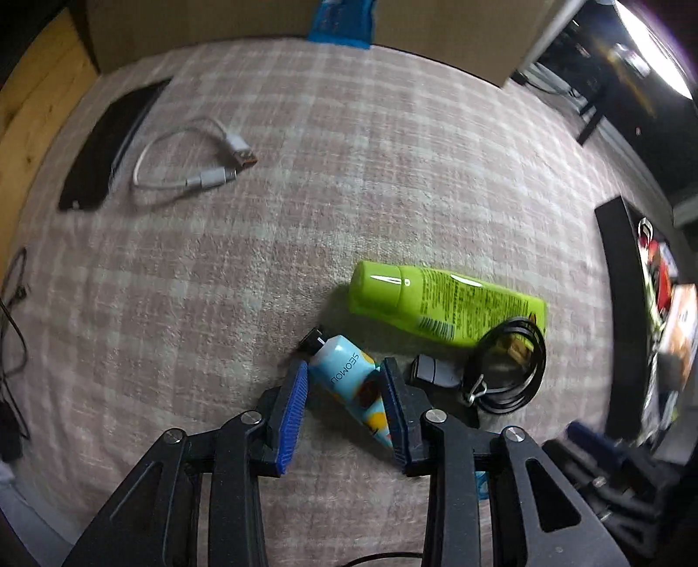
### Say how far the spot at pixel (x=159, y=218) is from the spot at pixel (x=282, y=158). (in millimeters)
roughly 98 millimetres

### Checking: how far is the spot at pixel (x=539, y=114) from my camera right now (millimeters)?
roughly 224 millimetres

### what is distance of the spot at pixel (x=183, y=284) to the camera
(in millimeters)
roughly 149 millimetres

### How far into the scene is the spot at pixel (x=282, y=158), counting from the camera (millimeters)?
roughly 169 millimetres

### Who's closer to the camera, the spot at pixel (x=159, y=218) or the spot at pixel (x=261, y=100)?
the spot at pixel (x=159, y=218)

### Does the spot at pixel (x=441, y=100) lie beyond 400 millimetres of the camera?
nope

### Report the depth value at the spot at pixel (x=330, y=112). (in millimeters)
roughly 180 millimetres

